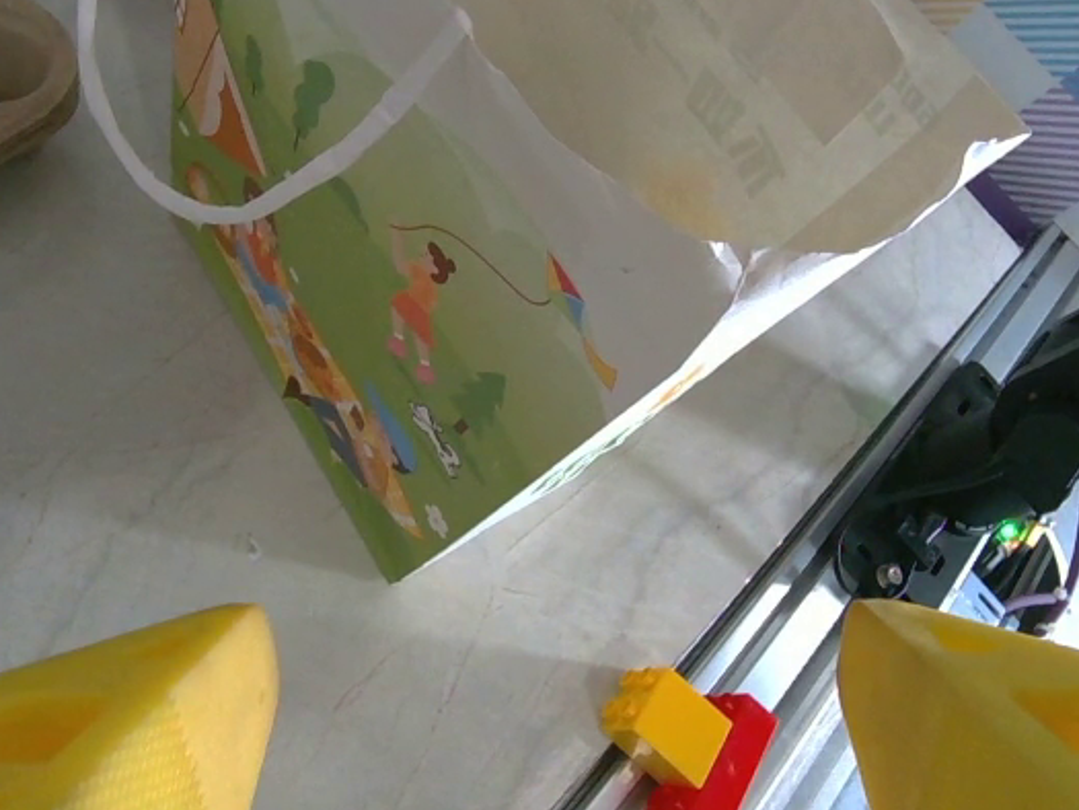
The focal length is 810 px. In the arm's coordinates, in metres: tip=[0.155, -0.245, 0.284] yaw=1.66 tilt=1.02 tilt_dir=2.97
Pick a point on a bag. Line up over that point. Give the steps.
Bag: at (521, 155)
Where the gripper would land: (280, 750)
Offset right in the picture ~ 0.002 m
Offset up in the picture ~ 0.093 m
Picture right, in the arm's axes = (cos(yaw), sin(yaw)) = (cos(1.66), sin(1.66)) = (-0.089, 0.996)
Picture up, in the arm's axes = (-sin(yaw), cos(yaw)) = (-0.996, -0.089)
Move = offset right * picture right + offset up * picture up = 0.002 * (-0.089, 0.996) + 0.093 * (-0.996, -0.089) = (-0.093, -0.006) m
Target = tip + move = (0.155, -0.245) + (-0.093, -0.006) = (0.062, -0.251) m
Length of the move = sqrt((-0.093)**2 + (-0.006)**2) = 0.093 m
Lined up before the move (within 0.02 m)? 0.093 >= 0.02, so no
